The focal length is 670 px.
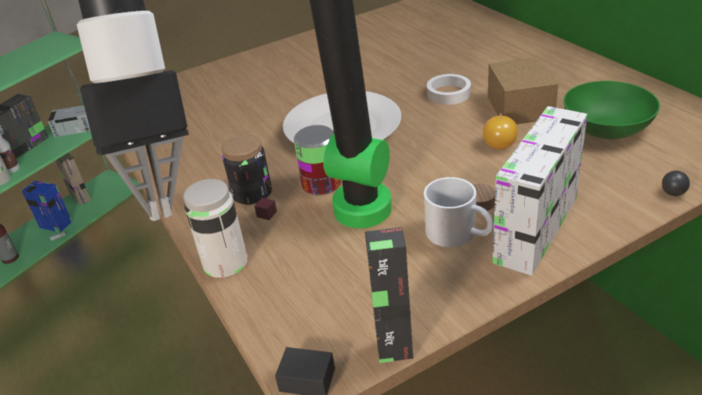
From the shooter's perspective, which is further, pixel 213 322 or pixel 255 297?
pixel 213 322

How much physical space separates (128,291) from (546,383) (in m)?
1.238

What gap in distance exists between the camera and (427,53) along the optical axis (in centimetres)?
165.1

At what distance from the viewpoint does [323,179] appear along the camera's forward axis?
119.9 centimetres

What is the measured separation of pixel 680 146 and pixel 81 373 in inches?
61.35

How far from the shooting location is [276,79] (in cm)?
161.8

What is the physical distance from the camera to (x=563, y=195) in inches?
41.42

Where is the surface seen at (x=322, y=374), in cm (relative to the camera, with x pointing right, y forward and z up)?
(-3.7, 85.8, -22.6)

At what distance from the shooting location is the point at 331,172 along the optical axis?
1.101 metres

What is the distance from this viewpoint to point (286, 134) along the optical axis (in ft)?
4.489

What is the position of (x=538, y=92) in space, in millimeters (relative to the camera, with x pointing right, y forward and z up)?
(366, 1313, 204)

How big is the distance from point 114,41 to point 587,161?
89.1 cm

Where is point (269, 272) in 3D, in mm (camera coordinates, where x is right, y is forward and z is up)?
(-131, 1073, -119)

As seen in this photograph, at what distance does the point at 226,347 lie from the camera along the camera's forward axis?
1.833 metres

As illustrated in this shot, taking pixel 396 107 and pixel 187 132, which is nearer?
pixel 187 132

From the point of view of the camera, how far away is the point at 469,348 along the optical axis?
1.749 meters

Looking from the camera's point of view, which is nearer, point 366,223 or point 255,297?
point 255,297

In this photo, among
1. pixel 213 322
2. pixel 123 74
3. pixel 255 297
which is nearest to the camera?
pixel 123 74

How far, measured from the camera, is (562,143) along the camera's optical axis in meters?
0.988

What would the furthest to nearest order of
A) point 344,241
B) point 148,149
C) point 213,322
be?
point 213,322
point 344,241
point 148,149

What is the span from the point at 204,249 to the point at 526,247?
0.484m

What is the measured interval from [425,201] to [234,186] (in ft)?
1.165

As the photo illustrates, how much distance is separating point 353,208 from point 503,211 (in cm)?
26.6
